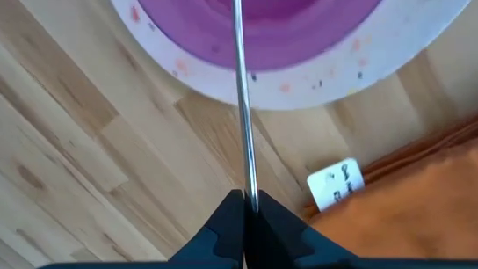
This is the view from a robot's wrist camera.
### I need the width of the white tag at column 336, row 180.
1.5 in.

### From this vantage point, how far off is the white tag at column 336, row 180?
8.0 in.

